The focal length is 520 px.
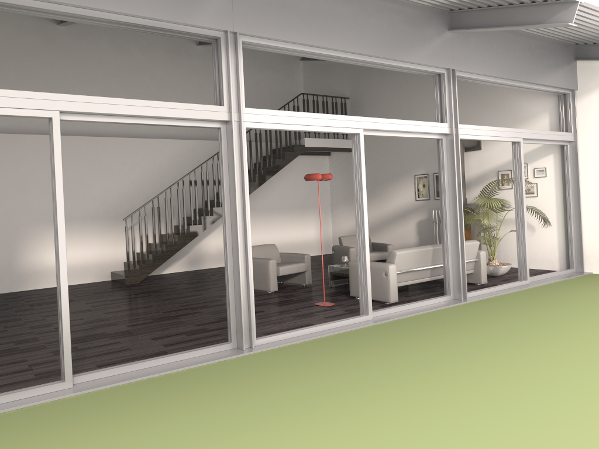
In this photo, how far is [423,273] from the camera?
7.33 meters

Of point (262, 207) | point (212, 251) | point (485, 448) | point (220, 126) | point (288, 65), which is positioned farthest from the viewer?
point (288, 65)

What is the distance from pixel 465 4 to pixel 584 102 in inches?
144

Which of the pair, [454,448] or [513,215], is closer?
[454,448]

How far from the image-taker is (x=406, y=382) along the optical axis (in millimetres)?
3912

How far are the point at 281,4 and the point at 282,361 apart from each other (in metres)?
3.50

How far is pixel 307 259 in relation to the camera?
28.8 feet

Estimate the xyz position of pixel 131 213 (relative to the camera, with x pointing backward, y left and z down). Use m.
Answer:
(-10.16, 3.30, 0.18)

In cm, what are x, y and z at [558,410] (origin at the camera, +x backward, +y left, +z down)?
(-327, -164, 130)

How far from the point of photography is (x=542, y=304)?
21.0 ft

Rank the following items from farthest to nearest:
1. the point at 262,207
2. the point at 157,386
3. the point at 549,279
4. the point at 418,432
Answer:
the point at 262,207 > the point at 549,279 > the point at 157,386 > the point at 418,432

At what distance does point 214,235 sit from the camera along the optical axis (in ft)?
40.1

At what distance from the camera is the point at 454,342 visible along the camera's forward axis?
492 centimetres

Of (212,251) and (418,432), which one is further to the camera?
(212,251)

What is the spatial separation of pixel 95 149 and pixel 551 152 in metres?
8.80

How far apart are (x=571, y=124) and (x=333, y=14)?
17.0ft

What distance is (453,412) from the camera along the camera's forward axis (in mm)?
3327

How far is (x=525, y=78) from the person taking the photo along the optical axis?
780 cm

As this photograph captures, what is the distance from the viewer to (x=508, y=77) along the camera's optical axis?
7546mm

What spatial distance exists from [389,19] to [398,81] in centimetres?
599

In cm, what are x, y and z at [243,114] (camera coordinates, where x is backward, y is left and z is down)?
(-506, 55, -88)

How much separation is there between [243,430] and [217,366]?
54.1 inches

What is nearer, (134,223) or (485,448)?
(485,448)
